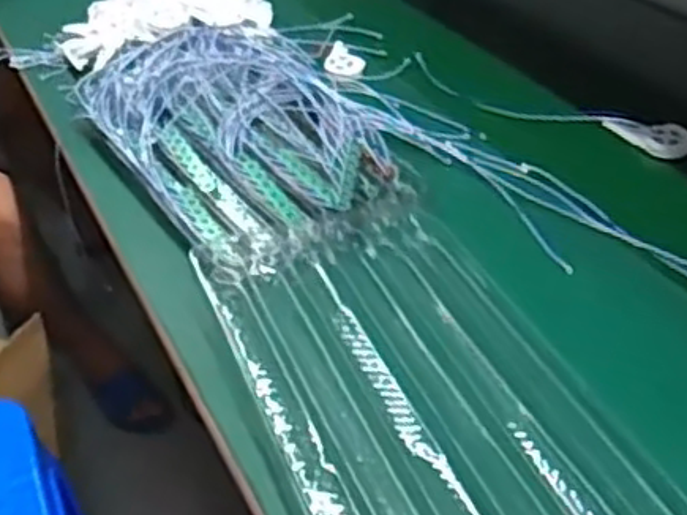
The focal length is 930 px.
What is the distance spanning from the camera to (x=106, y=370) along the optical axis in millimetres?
1524

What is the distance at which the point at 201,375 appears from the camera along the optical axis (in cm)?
70.1

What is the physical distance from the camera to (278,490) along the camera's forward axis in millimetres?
616

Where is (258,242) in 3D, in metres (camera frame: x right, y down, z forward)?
(-0.073, -0.013, 0.793)

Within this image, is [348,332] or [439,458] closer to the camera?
[439,458]

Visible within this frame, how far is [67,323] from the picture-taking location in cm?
150.4

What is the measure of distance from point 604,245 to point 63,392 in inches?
40.06

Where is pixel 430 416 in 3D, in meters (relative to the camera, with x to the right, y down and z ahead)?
(0.060, 0.110, 0.652)

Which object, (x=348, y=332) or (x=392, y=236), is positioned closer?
(x=348, y=332)

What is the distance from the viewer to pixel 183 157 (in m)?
0.909

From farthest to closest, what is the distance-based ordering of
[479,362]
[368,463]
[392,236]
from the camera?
[392,236] > [479,362] > [368,463]

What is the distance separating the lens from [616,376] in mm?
682

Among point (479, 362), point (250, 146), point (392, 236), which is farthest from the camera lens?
point (250, 146)

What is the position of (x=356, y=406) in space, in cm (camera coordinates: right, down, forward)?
(0.8, 10.4, 64.9)

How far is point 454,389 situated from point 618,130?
433 millimetres

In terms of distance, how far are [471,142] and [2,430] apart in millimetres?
622

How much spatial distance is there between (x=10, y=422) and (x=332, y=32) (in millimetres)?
625

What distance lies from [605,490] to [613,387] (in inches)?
3.64

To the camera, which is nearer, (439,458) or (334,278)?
(439,458)

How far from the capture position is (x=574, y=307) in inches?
29.34

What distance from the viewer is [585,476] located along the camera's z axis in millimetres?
614

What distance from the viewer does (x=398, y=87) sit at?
103.2 centimetres

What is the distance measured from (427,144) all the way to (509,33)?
6.225ft
